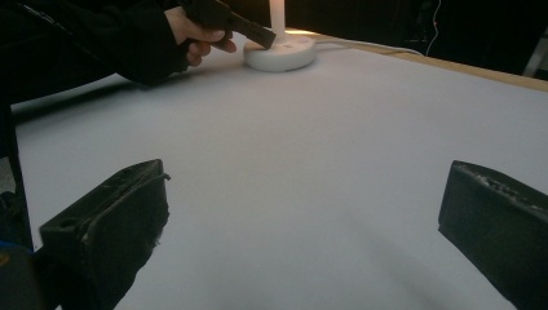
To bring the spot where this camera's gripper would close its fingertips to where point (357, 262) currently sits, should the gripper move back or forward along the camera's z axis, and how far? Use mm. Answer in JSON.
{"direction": "forward", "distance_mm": 60}

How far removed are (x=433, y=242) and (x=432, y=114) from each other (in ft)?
0.583

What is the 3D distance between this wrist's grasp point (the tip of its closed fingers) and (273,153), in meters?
0.156

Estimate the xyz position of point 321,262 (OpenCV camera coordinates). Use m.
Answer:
(0.030, 0.067, 0.174)

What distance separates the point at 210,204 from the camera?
8.64 inches

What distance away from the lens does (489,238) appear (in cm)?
7.5

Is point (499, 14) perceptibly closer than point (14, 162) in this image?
No

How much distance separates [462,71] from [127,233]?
503 millimetres

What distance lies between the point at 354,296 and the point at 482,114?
0.264 m

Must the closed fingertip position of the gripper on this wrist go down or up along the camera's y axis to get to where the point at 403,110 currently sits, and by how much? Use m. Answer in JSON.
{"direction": "up", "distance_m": 0.057}

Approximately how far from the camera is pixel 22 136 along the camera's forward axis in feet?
1.063

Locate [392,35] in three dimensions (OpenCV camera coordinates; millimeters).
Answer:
(653, -657, 1538)

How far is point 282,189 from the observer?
0.748ft

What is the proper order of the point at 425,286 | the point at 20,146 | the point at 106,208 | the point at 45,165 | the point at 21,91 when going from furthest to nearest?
1. the point at 21,91
2. the point at 20,146
3. the point at 45,165
4. the point at 425,286
5. the point at 106,208

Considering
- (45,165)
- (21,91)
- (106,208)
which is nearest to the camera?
(106,208)

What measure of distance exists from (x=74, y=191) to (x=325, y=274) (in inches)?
8.59

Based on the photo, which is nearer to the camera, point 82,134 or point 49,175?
point 49,175

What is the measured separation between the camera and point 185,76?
0.439 m

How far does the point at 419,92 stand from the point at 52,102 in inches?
19.62

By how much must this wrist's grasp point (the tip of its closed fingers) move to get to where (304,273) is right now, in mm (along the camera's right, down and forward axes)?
(10, 65, 57)

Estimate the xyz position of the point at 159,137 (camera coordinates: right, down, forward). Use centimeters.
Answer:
(-12.3, -1.8, 30.2)

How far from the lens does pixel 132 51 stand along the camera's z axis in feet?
1.190

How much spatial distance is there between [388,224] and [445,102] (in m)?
0.210

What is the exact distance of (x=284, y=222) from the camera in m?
0.201

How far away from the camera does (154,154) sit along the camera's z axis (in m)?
0.278

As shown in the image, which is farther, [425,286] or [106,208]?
[425,286]

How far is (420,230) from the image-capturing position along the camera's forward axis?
0.620ft
